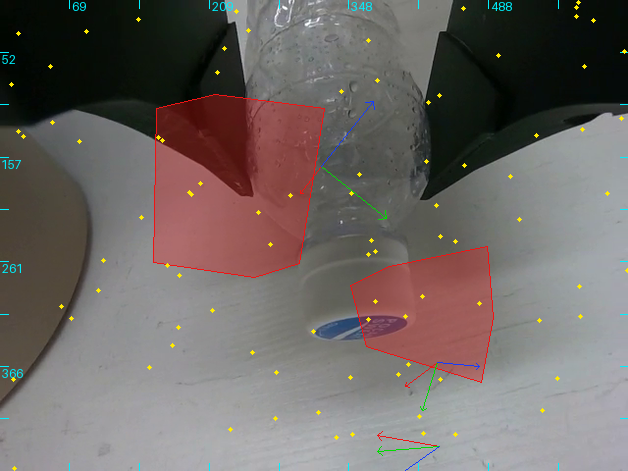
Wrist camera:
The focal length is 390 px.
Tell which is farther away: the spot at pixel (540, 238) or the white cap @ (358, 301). spot at pixel (540, 238)
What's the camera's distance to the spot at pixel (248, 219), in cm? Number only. 16.4
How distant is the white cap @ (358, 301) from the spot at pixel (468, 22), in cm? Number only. 7.7
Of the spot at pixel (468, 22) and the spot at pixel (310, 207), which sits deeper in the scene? spot at pixel (310, 207)
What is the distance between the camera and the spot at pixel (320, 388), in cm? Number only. 12.5
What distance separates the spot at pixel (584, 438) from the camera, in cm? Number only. 10.7
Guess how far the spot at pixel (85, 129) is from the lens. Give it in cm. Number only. 21.4
